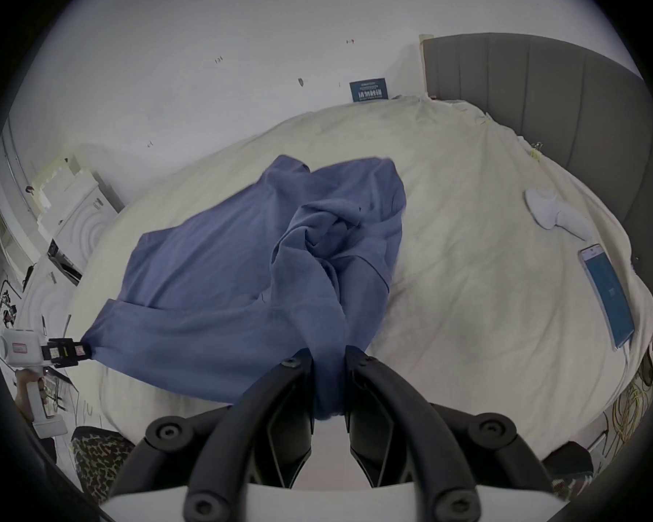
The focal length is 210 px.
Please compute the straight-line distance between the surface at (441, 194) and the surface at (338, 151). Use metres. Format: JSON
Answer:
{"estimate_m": 0.258}
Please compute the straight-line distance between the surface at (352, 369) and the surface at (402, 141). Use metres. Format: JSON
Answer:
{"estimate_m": 0.453}
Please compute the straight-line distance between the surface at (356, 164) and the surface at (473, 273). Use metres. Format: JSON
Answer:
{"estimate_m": 0.214}
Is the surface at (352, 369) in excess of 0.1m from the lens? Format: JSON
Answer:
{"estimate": false}
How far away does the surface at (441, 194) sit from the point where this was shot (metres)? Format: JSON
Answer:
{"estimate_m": 0.256}
